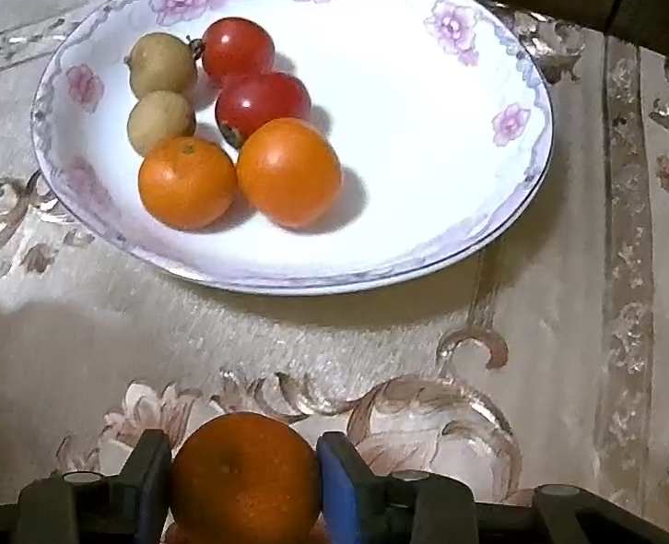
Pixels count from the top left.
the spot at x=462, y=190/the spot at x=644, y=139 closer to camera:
spot at x=462, y=190
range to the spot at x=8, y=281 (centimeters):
21
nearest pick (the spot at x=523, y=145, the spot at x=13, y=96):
spot at x=523, y=145
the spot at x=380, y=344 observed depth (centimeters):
21
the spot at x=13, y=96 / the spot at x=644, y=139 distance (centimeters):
27
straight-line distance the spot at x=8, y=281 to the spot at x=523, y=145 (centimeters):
18
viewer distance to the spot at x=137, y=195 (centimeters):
22
